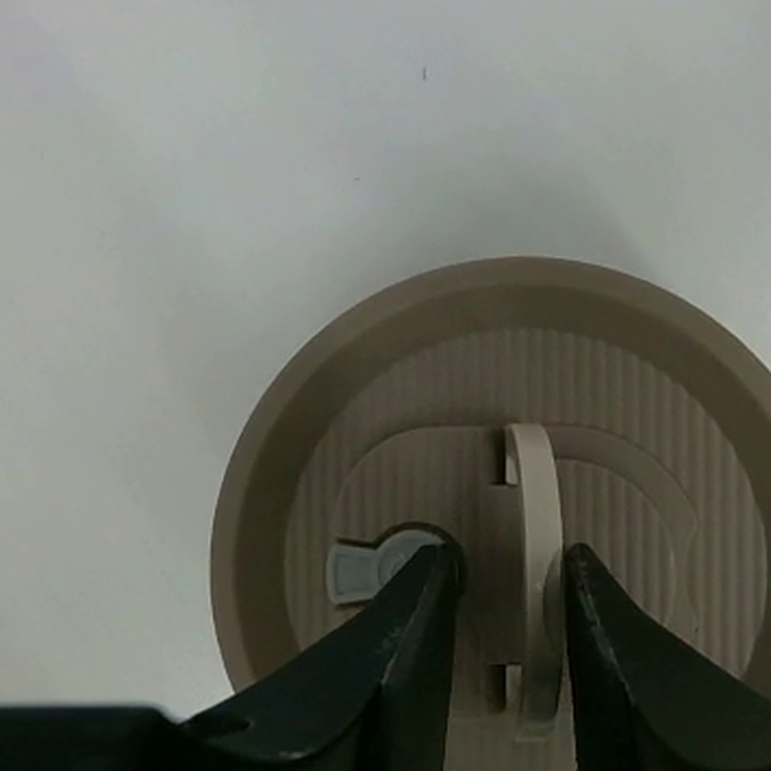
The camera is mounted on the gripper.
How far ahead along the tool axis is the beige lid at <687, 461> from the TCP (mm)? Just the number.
16

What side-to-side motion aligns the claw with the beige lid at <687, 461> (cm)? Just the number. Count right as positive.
3.3

